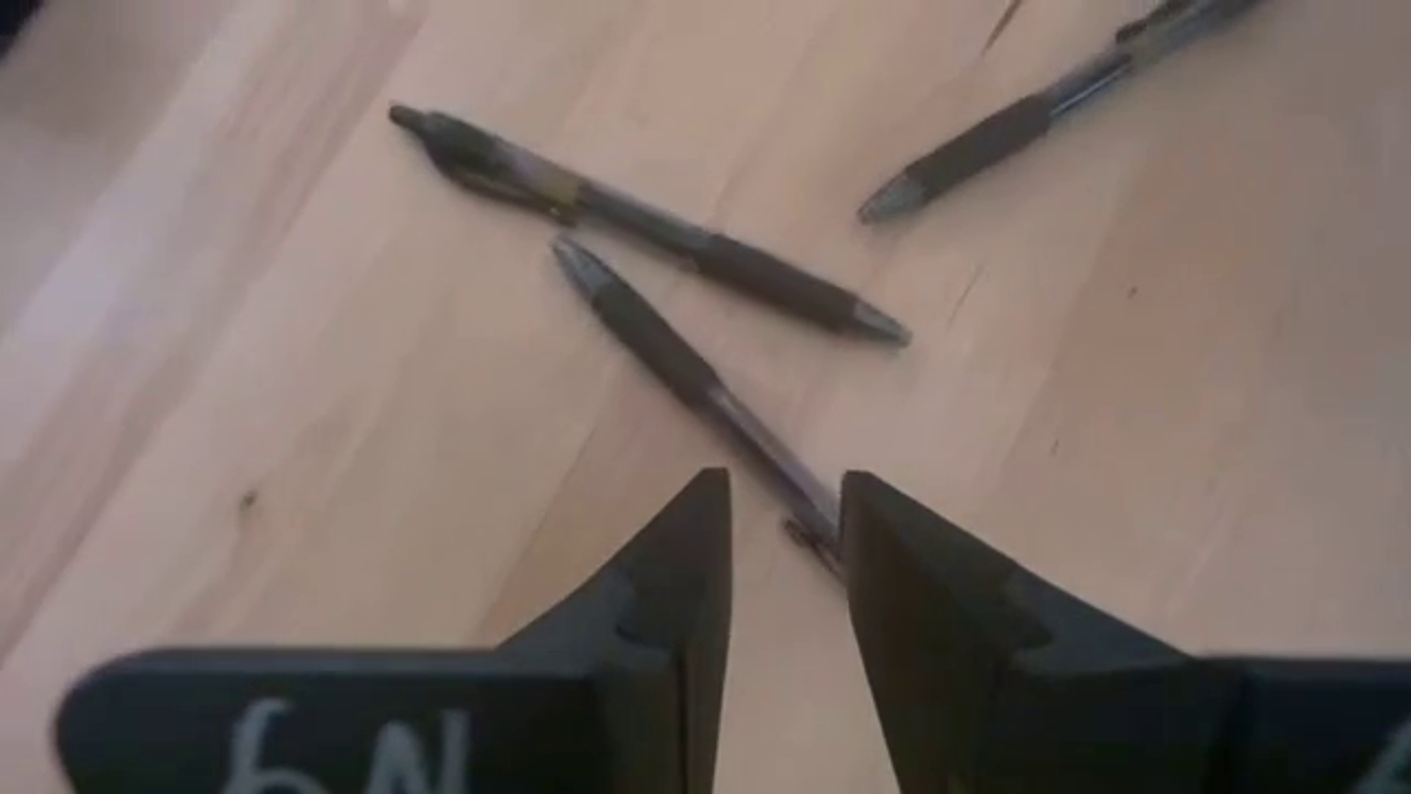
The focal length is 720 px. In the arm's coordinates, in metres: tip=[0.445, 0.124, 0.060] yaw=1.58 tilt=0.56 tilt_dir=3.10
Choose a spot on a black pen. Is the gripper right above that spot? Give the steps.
Black pen: at (492, 166)
Where the gripper would land: (736, 522)
Error right in the picture ≈ -0.062 m
Error up in the picture ≈ 0.088 m
Picture right, in the arm's axes = (cos(yaw), sin(yaw)) = (cos(1.58), sin(1.58)) = (-0.009, 1.000)
Picture up, in the arm's axes = (-sin(yaw), cos(yaw)) = (-1.000, -0.009)
Move = error right × picture right + error up × picture up = -0.062 × (-0.009, 1.000) + 0.088 × (-1.000, -0.009) = (-0.087, -0.063) m
Target = tip + move = (0.445, 0.124) + (-0.087, -0.063) = (0.358, 0.061) m
Length of the move = √((-0.087)² + (-0.063)²) = 0.107 m
Lined up (within 0.02 m)? 0.107 ≥ 0.02, so no
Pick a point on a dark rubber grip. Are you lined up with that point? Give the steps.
Dark rubber grip: at (746, 267)
Where the gripper would land: (736, 522)
Error right in the picture ≈ 0.003 m
Error up in the picture ≈ 0.062 m
Picture right, in the arm's axes = (cos(yaw), sin(yaw)) = (cos(1.58), sin(1.58)) = (-0.009, 1.000)
Picture up, in the arm's axes = (-sin(yaw), cos(yaw)) = (-1.000, -0.009)
Move = error right × picture right + error up × picture up = 0.003 × (-0.009, 1.000) + 0.062 × (-1.000, -0.009) = (-0.062, 0.002) m
Target = tip + move = (0.445, 0.124) + (-0.062, 0.002) = (0.383, 0.126) m
Length of the move = √((-0.062)² + 0.002²) = 0.062 m
Lined up (within 0.02 m)? 0.062 ≥ 0.02, so no
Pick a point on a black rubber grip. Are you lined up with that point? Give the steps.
Black rubber grip: at (1017, 124)
Where the gripper would land: (736, 522)
Error right in the picture ≈ 0.073 m
Error up in the picture ≈ 0.102 m
Picture right, in the arm's axes = (cos(yaw), sin(yaw)) = (cos(1.58), sin(1.58)) = (-0.009, 1.000)
Picture up, in the arm's axes = (-sin(yaw), cos(yaw)) = (-1.000, -0.009)
Move = error right × picture right + error up × picture up = 0.073 × (-0.009, 1.000) + 0.102 × (-1.000, -0.009) = (-0.103, 0.072) m
Target = tip + move = (0.445, 0.124) + (-0.103, 0.072) = (0.342, 0.196) m
Length of the move = √((-0.103)² + 0.072²) = 0.126 m
Lined up (within 0.02 m)? 0.126 ≥ 0.02, so no
